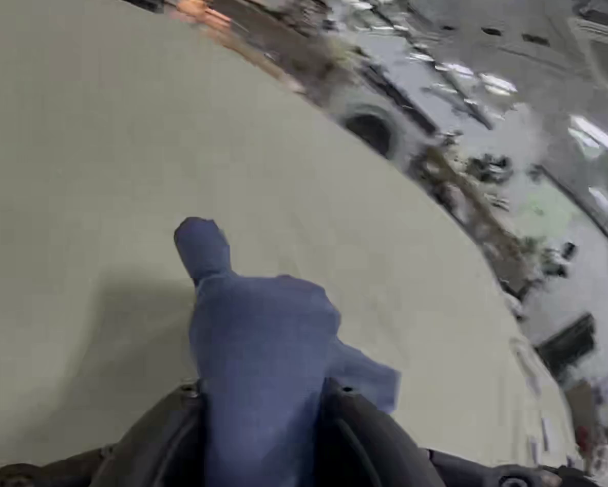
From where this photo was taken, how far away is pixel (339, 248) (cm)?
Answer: Maybe 38.0 centimeters.
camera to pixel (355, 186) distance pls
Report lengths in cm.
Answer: Maybe 59.8 centimeters.
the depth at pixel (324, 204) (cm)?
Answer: Looks like 43.5 centimeters.
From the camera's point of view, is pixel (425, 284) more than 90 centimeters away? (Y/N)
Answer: N
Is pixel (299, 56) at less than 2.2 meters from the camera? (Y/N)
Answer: Y
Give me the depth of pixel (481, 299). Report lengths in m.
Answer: Depth: 0.784 meters.
